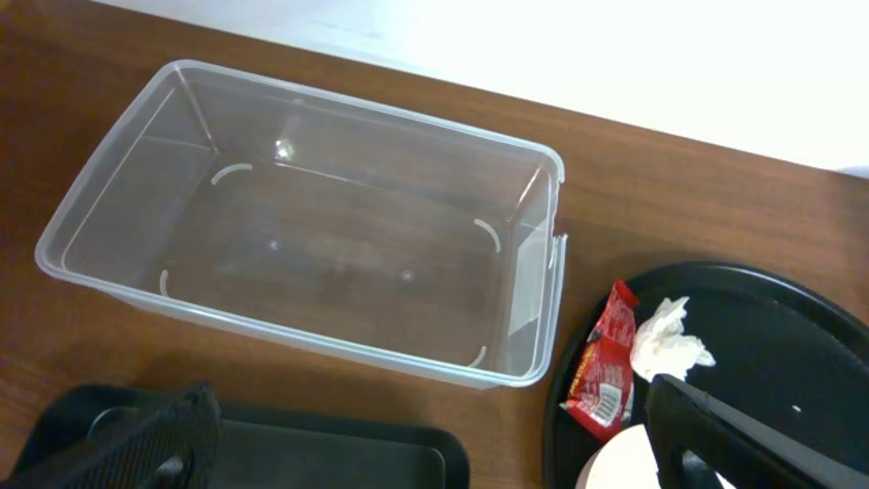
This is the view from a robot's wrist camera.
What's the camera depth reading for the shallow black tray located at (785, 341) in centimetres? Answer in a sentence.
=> The z-distance from the camera to the shallow black tray located at (785, 341) is 40.2 cm.
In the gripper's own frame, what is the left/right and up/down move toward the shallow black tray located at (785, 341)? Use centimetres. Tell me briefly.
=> You'd move 32.2 cm to the right and 18.5 cm down.
